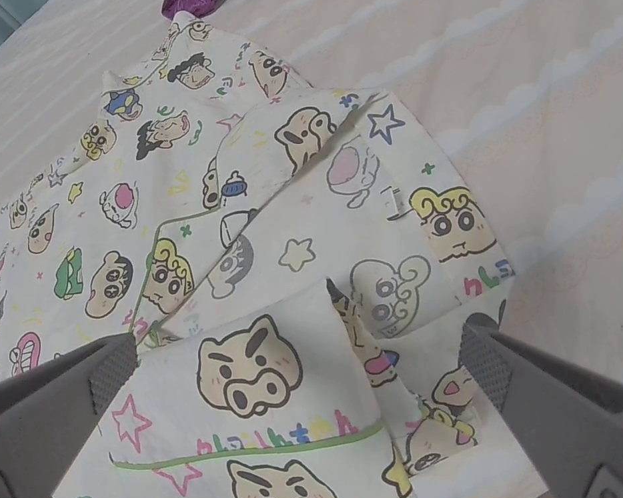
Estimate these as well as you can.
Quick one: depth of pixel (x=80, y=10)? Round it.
0.55 meters
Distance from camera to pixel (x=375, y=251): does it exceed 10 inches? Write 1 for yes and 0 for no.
0
